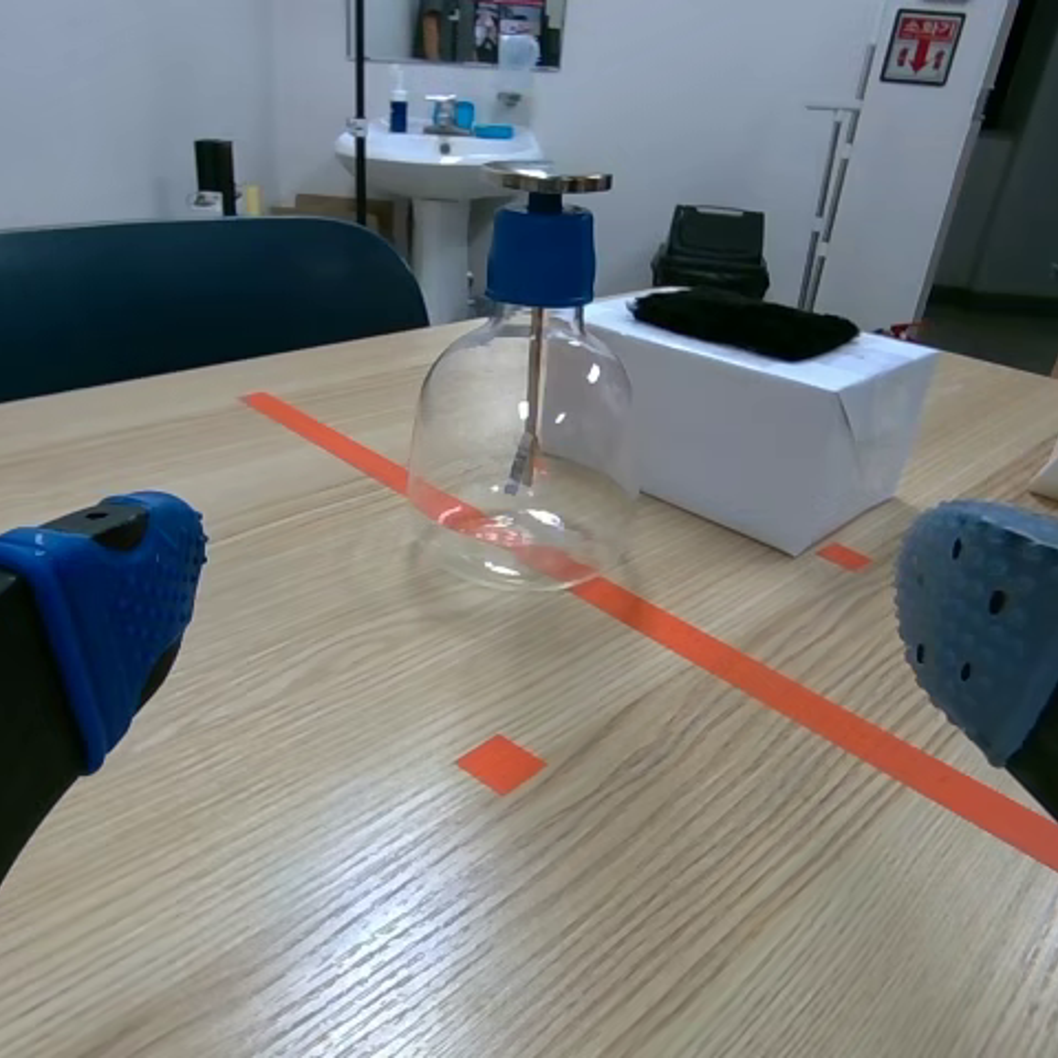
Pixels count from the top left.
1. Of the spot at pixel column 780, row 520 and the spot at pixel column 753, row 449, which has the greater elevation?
the spot at pixel column 753, row 449
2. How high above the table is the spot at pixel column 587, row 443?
approx. 6.4 cm
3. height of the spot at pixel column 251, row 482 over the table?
approx. 0.0 cm
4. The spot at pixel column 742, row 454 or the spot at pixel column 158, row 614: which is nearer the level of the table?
the spot at pixel column 742, row 454
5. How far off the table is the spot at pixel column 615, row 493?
approx. 4.3 cm
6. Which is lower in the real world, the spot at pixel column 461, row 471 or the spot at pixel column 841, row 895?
the spot at pixel column 841, row 895
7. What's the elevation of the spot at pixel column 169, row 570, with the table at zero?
approx. 12.4 cm
